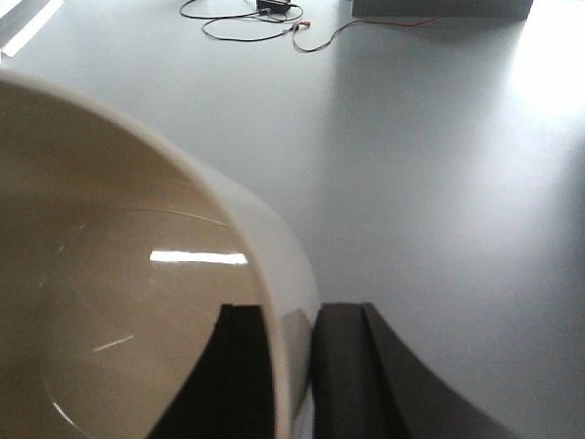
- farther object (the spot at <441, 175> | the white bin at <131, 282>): the spot at <441, 175>
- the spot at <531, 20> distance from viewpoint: 2.38 metres
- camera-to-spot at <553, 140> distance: 1.72 metres
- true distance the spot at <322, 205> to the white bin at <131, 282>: 1.36 metres
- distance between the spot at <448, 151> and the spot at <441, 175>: 0.13 metres
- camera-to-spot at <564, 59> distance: 2.11 metres
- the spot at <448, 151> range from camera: 1.70 metres
